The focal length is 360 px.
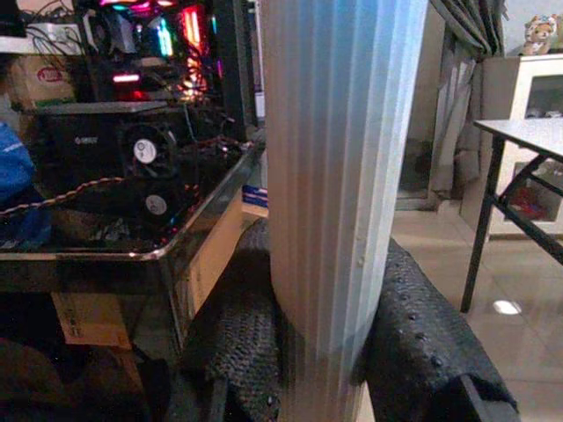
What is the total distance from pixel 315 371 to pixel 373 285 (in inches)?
0.91

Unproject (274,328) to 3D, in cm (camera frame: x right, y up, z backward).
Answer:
(-0.2, -2.2, -6.5)

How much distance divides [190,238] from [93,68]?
2.277 ft

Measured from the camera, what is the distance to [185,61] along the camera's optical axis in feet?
3.456

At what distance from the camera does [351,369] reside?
0.069 metres

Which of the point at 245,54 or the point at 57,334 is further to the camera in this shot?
the point at 245,54

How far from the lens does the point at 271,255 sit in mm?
67

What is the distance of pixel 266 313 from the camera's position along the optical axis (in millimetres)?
65

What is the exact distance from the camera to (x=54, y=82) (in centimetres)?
102.6

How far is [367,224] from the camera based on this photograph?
0.057 meters

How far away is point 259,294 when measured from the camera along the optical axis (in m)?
0.069

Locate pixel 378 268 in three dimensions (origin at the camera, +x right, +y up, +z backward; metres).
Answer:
(0.016, -0.010, -0.060)

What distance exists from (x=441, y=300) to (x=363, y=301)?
0.026 m

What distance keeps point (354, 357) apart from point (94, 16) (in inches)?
46.27

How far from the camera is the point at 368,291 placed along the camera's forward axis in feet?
0.199

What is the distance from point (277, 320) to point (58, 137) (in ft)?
3.387

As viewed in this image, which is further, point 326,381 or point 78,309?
point 78,309

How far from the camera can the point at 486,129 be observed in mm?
1047

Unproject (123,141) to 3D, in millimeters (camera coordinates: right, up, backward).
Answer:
(-342, 143, -766)

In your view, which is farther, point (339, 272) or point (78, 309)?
point (78, 309)

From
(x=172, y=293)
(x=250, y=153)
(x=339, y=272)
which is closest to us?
(x=339, y=272)

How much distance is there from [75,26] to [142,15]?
25.1 centimetres

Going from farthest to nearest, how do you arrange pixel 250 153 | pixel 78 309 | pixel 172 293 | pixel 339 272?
pixel 250 153 → pixel 78 309 → pixel 172 293 → pixel 339 272
